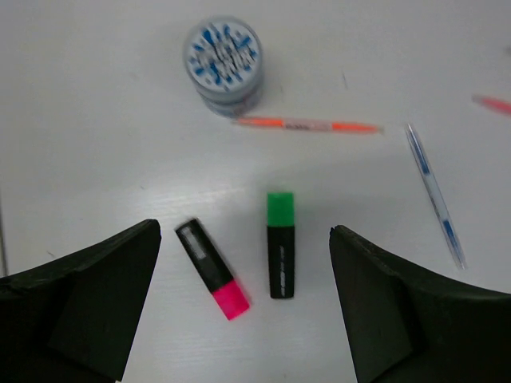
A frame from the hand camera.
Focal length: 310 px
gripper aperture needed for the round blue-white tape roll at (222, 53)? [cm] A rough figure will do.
Probably around 6cm.
